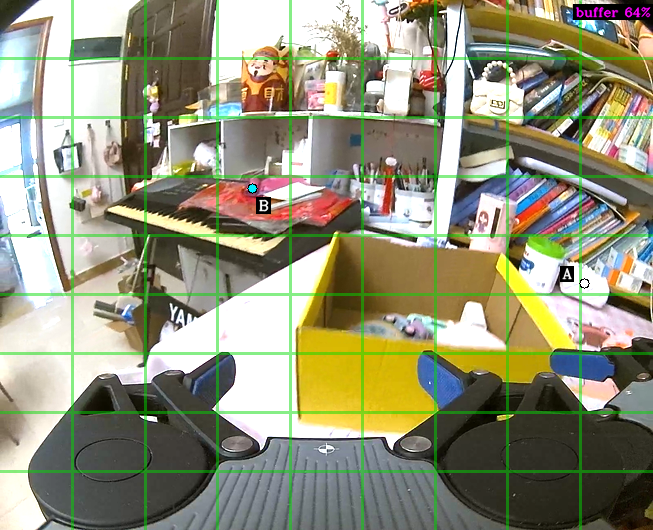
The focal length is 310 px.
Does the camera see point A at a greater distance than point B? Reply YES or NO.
NO
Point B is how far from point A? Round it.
approximately 85 centimeters
